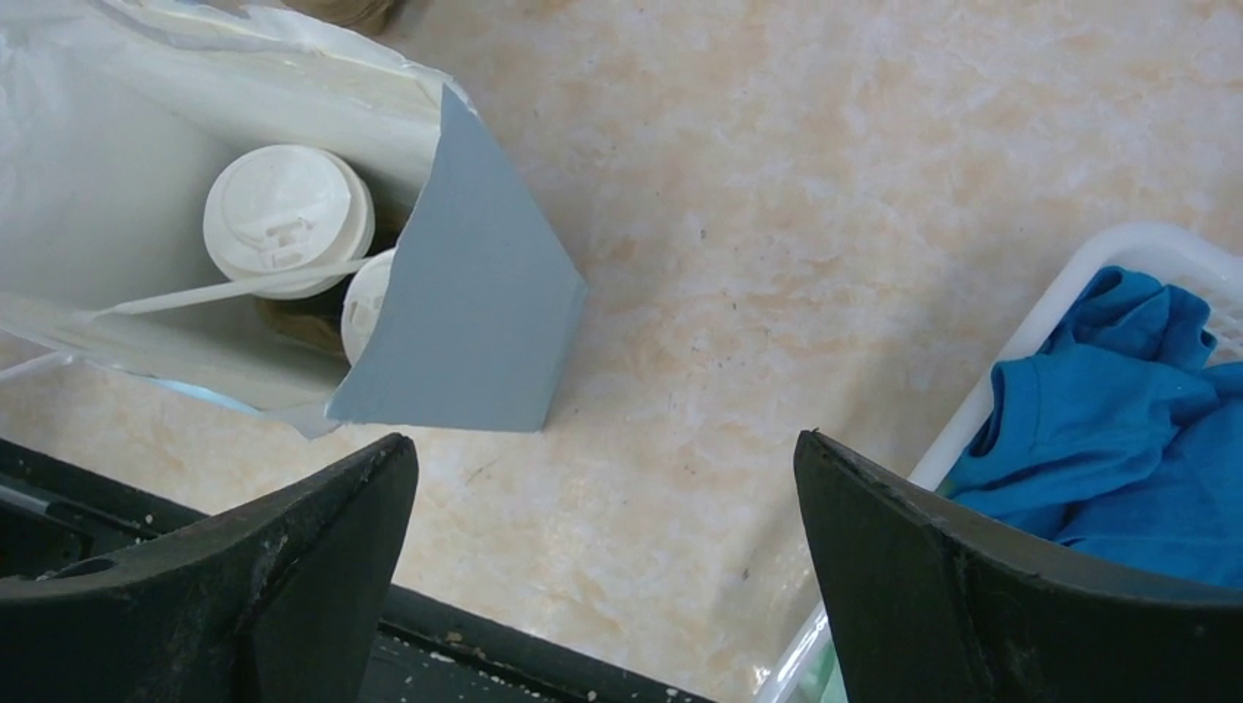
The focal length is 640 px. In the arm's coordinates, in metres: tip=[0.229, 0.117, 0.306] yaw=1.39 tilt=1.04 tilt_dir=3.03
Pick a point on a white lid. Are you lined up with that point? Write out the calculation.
White lid: pixel (368, 286)
Where the gripper would land if it went straight down: (661, 454)
Gap right in the picture ≈ -0.143 m
Gap up in the picture ≈ 0.083 m
Picture right, in the arm's axes = (cos(yaw), sin(yaw)) = (cos(1.39), sin(1.39)) = (0.180, 0.984)
Picture up, in the arm's axes = (-sin(yaw), cos(yaw)) = (-0.984, 0.180)
Move = gap right × picture right + gap up × picture up = -0.143 × (0.180, 0.984) + 0.083 × (-0.984, 0.180) = (-0.107, -0.126) m
New position = tip + move = (0.229, 0.117) + (-0.107, -0.126) = (0.122, -0.009) m
Distance to move = √((-0.107)² + (-0.126)²) = 0.165 m
Lined up (within 0.02 m)? 0.165 ≥ 0.02, so no
